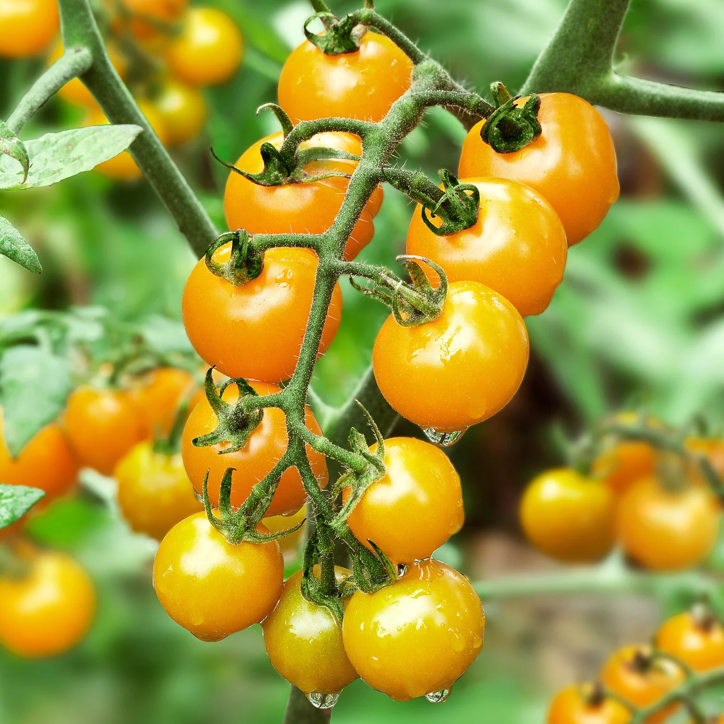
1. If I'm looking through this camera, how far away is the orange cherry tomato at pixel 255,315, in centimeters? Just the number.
23.9
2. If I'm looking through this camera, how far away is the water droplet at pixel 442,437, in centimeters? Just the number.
25.6
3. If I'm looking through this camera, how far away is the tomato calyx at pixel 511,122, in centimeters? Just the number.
25.0
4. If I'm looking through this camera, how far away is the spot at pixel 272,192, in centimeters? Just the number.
25.0
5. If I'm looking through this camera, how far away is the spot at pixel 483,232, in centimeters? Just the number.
23.9
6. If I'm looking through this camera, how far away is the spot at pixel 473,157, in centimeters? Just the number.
25.9
